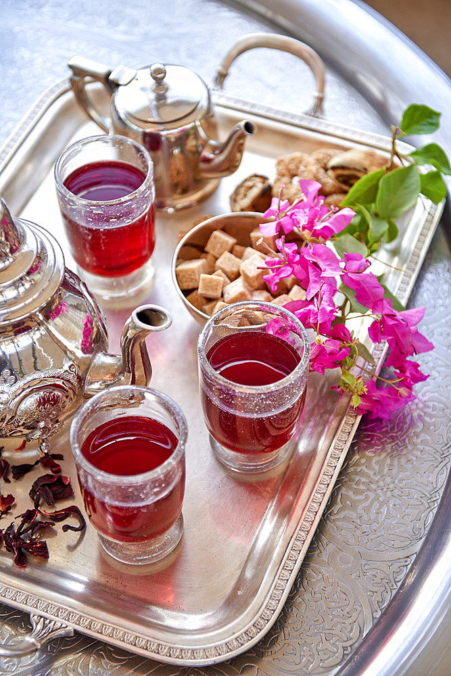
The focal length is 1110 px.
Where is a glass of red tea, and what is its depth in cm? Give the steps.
Pixel: (131, 470)
Edges: (122, 387), (142, 562)
Span in pixels = √((142 − 122)² + (562 − 387)²) = 176 px
Actual span ≈ 9.6 cm
Depth = focal length × actual span / span in pixels = 1110 × 9.6 / 176 = 60.5 cm
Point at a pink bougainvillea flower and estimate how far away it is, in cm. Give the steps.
Pixel: (325, 301)
Edges: (285, 200), (402, 405)
Span in pixels = √((402 − 285)² + (405 − 200)²) = 236 px
Actual span ≈ 14.0 cm
Depth = focal length × actual span / span in pixels = 1110 × 14.0 / 236 = 65.8 cm
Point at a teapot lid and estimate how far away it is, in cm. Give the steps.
Pixel: (163, 97)
Edges: (114, 100), (209, 94)
Span in pixels = √((209 − 114)² + (100 − 94)²) = 95 px
Actual span ≈ 6.4 cm
Depth = focal length × actual span / span in pixels = 1110 × 6.4 / 95 = 74.8 cm
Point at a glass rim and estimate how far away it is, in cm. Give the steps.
Pixel: (130, 476)
Edges: (70, 443), (186, 430)
Span in pixels = √((186 − 70)² + (443 − 430)²) = 117 px
Actual span ≈ 6.1 cm
Depth = focal length × actual span / span in pixels = 1110 × 6.1 / 117 = 57.9 cm
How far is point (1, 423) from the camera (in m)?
0.62
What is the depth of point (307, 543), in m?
0.62
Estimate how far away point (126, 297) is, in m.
0.74
